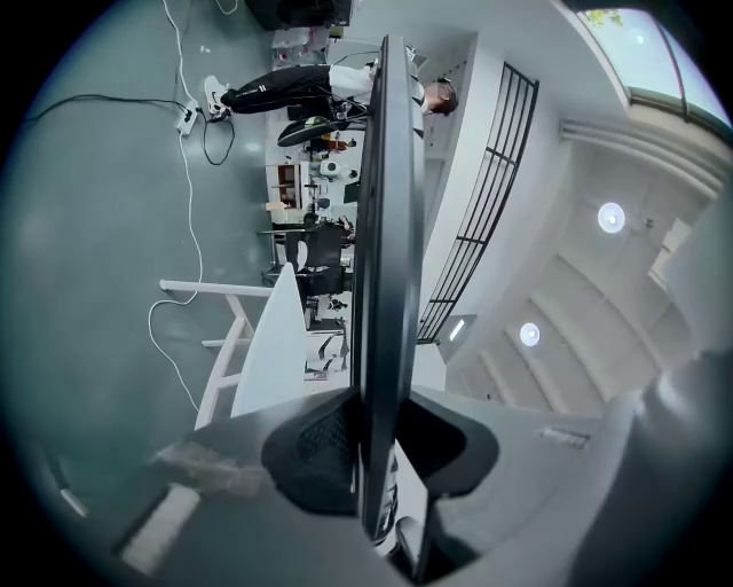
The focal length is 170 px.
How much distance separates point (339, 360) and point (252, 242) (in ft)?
8.383

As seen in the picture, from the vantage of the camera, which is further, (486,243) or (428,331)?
(428,331)

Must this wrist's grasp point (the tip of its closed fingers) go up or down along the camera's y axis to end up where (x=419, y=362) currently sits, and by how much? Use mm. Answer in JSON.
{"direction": "down", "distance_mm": 1547}

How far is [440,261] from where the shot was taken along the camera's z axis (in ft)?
9.189

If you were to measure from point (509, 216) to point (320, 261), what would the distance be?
3327 millimetres

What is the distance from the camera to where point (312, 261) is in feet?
7.080

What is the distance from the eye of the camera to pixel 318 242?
7.023 feet

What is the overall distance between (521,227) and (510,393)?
4.835m

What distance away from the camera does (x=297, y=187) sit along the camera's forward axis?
1.887m

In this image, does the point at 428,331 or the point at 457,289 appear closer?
the point at 457,289

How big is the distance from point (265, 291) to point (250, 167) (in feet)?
5.534

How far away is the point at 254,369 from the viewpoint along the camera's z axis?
14.48 inches

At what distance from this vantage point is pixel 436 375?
3.842 meters

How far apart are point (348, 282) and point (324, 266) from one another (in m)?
0.461

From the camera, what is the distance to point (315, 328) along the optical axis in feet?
9.421

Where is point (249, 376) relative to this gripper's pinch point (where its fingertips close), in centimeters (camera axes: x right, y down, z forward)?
(-29.4, 13.1, 22.4)

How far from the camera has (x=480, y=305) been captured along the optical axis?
398.8 centimetres

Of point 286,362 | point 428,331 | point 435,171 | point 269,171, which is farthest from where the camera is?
point 428,331

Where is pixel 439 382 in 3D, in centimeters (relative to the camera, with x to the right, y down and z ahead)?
(160.4, 200.3, 371.6)

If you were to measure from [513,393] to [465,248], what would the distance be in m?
4.818

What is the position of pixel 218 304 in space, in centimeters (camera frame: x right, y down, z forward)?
(-120.4, 5.0, 109.5)

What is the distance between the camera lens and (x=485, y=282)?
3.494 m

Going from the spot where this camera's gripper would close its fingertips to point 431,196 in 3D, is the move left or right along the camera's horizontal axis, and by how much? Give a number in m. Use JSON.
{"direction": "right", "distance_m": 1.030}

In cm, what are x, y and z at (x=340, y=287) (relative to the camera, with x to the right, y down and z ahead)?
(-46.2, -16.3, 255.8)

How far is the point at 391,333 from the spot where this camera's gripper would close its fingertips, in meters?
0.047

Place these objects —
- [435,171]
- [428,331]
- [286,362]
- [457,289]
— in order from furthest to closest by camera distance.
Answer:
[428,331] → [457,289] → [435,171] → [286,362]
